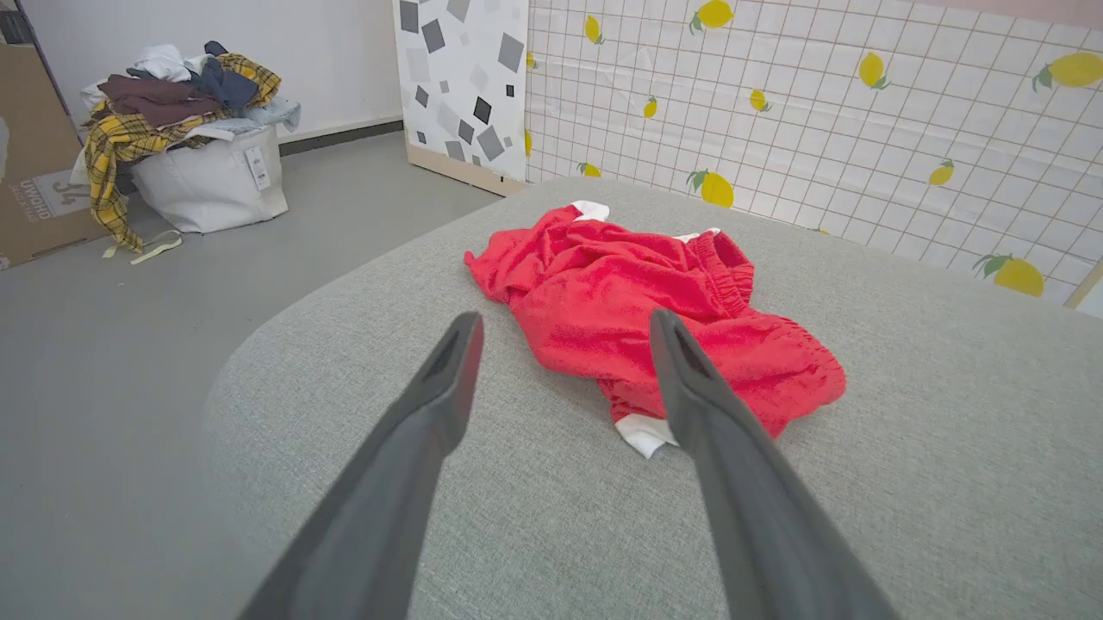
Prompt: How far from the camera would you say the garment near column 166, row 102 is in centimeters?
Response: 88.1 centimeters

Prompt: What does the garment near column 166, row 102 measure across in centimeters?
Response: 9.9 centimeters

